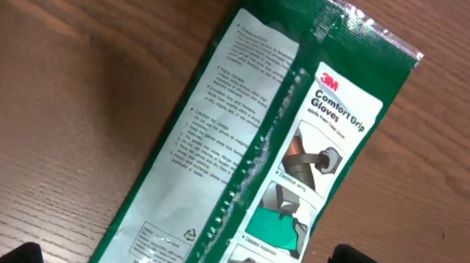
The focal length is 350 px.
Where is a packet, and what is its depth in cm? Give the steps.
Position in the image: (304, 69)
Opposite edges: (160, 141), (315, 227)
Apparent size = √((315 - 160)² + (227 - 141)²) = 177 px
True size ≈ 12.4 cm
Depth = focal length × true size / apparent size = 350 × 12.4 / 177 = 24.5 cm
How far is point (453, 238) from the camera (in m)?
0.288
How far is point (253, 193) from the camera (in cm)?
23.2
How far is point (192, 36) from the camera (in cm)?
24.5
